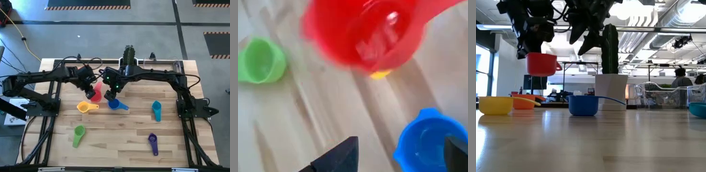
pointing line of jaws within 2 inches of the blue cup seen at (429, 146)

nope

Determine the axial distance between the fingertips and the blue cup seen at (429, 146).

5.5 inches

